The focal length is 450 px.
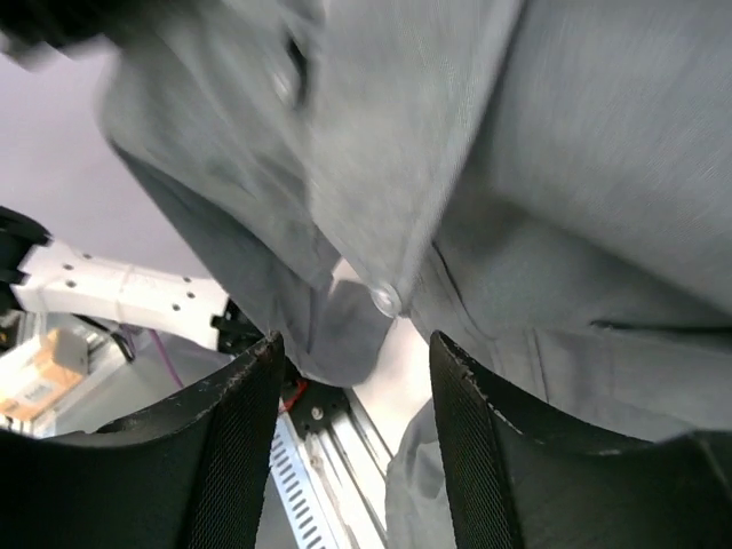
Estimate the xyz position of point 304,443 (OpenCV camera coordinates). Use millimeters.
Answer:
(-70, 189, 513)

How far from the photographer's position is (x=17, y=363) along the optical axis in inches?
29.66

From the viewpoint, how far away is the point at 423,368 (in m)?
0.502

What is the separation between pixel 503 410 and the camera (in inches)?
3.33

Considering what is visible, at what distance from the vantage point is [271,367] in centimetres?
12.4

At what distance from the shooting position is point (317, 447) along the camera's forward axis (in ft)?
1.648

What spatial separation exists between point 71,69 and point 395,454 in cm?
59.2

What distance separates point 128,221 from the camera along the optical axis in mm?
685

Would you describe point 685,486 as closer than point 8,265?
Yes

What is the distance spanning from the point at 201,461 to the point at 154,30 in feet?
0.584

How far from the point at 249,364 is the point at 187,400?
0.024 metres

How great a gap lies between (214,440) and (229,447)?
0.010m

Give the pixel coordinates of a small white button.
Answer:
(386,300)

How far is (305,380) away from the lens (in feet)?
1.805

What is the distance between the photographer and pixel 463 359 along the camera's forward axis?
0.117 m

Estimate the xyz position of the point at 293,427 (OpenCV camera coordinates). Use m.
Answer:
(-0.086, 0.176, 0.528)

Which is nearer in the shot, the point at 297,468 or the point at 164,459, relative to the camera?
the point at 164,459

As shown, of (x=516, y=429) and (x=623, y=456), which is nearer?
(x=623, y=456)
